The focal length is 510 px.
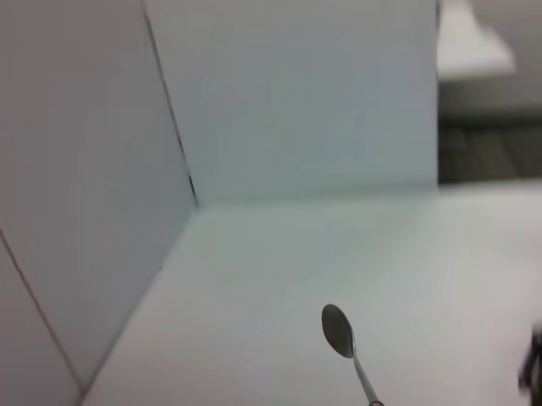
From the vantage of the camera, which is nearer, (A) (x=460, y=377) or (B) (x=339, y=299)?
(A) (x=460, y=377)

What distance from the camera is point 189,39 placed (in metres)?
0.777

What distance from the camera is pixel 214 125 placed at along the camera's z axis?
83.0 centimetres

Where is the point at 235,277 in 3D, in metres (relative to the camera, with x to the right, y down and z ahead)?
(-0.045, 0.107, 0.764)

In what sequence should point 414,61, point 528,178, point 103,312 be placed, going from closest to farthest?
point 103,312 < point 414,61 < point 528,178

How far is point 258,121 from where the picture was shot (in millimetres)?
816

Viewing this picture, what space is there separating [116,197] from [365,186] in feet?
1.309

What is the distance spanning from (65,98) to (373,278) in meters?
0.446

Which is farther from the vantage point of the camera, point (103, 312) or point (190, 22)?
point (190, 22)

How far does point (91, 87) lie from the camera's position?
0.601m

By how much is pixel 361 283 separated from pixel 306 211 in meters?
0.256

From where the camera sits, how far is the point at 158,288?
0.764m

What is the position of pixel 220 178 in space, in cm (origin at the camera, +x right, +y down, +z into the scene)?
(-7.6, -4.5, 87.1)

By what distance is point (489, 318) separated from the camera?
59.9 centimetres

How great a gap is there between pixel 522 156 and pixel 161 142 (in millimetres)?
1839

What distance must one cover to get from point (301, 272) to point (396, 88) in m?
0.304

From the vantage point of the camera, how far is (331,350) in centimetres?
58.7

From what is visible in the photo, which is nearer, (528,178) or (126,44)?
(126,44)

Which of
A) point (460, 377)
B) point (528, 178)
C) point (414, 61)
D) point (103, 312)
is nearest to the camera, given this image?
point (460, 377)

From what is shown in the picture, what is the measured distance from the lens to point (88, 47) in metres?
0.596

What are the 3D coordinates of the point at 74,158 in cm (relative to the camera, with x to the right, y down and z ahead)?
(-20.7, -5.1, 56.5)

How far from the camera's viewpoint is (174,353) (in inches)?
24.38

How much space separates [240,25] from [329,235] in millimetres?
351
